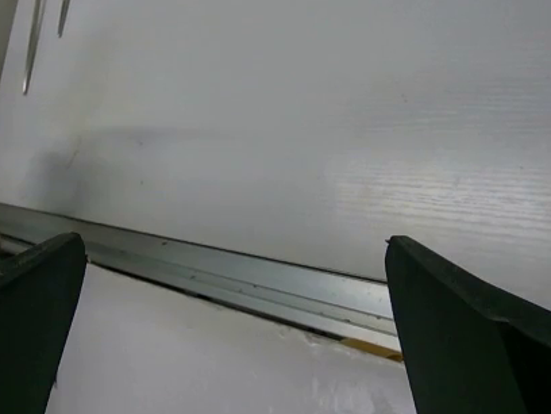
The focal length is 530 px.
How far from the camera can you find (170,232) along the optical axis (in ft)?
1.524

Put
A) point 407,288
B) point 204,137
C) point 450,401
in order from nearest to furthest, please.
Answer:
point 450,401 < point 407,288 < point 204,137

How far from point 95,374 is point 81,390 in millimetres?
27

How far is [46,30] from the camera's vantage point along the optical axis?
26.94 inches

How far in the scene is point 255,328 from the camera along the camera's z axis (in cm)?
37.9

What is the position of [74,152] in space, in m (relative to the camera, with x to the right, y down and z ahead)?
(-0.229, -0.062, 0.591)

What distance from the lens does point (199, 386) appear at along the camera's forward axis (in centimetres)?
40.8

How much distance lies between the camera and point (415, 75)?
0.330 meters

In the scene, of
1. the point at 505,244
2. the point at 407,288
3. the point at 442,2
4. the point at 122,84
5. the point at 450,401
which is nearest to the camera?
the point at 450,401

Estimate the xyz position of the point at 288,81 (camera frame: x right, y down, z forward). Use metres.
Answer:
(0.009, -0.094, 0.396)

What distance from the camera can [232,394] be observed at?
0.385 m

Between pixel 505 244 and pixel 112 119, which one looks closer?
pixel 505 244

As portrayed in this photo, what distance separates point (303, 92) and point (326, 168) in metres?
0.063

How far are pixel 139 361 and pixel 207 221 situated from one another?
0.451 feet

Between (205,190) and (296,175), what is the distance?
95 mm

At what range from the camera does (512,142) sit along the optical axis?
0.288 metres

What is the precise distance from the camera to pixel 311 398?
0.342 metres

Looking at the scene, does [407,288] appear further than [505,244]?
No

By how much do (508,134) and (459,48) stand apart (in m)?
0.062

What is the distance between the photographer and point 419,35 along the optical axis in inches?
13.02

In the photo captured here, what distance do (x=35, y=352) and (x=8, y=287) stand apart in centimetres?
2.2

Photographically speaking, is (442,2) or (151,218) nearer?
(442,2)

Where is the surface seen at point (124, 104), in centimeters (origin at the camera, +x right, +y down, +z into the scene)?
(-15.6, -10.6, 53.7)
